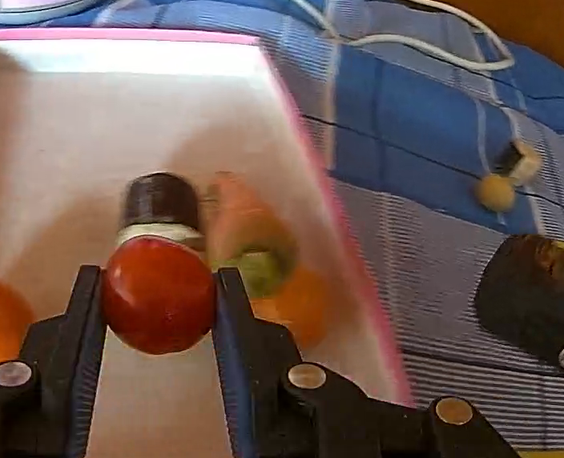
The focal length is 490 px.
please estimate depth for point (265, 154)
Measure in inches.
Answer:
Approx. 10.9 inches.
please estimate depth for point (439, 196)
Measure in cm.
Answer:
Approx. 31.2 centimeters.
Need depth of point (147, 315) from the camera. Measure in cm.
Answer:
Approx. 10.7 centimeters.
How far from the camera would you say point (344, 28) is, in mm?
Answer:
Approx. 431 millimeters.
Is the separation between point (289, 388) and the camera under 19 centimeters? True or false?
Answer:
True.
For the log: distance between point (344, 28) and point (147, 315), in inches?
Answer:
Approx. 15.5 inches.
